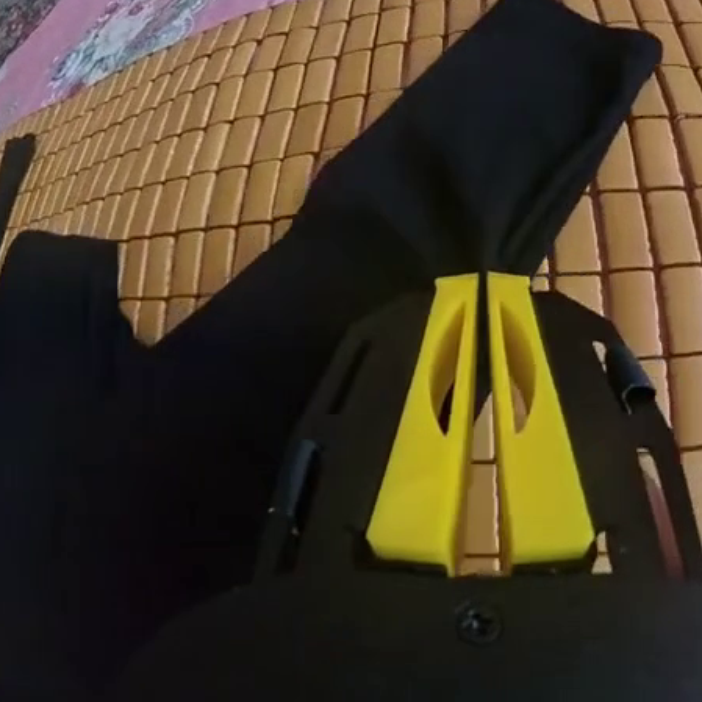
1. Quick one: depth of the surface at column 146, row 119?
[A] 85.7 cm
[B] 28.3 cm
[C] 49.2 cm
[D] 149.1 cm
B
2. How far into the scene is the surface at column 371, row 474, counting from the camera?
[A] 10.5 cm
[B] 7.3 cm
B
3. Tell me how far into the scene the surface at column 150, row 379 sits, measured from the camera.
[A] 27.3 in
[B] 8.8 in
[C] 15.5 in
B
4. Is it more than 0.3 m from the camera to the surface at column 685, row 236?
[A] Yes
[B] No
B
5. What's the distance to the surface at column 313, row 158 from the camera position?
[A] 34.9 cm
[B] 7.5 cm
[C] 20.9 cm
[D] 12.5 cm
C
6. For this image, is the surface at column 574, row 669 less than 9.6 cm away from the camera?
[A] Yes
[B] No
A
